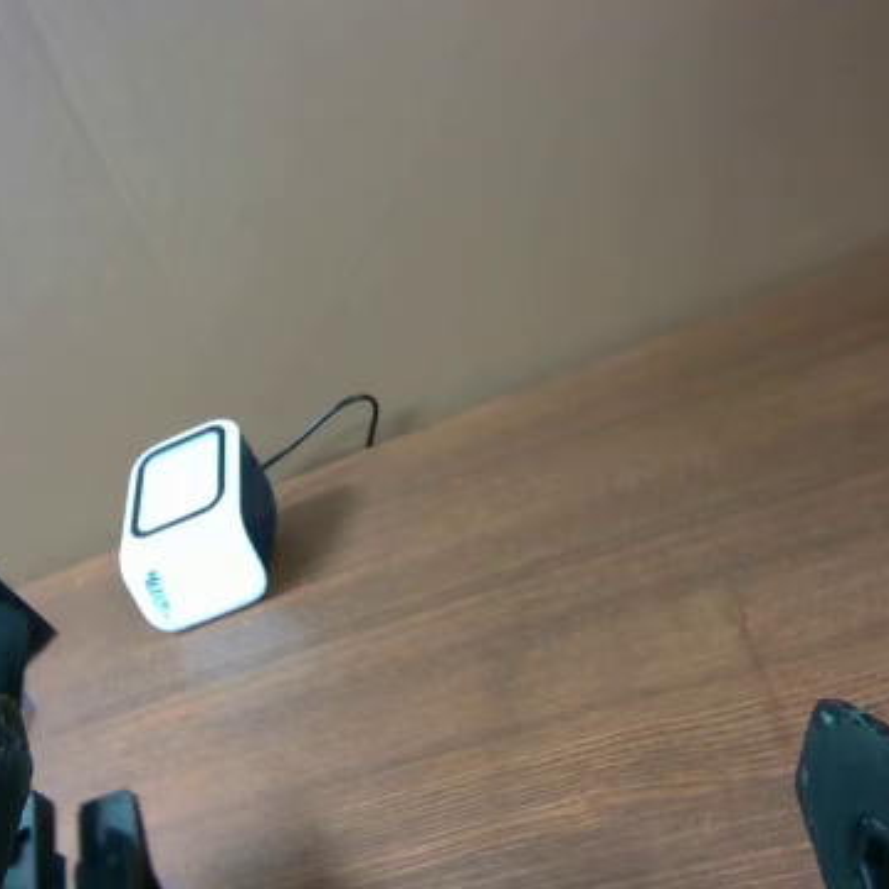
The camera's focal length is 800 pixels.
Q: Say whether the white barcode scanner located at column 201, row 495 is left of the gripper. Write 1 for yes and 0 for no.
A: 1
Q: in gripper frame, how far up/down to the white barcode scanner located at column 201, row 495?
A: 17.7 cm down
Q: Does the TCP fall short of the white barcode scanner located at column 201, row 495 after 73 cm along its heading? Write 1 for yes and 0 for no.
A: 0
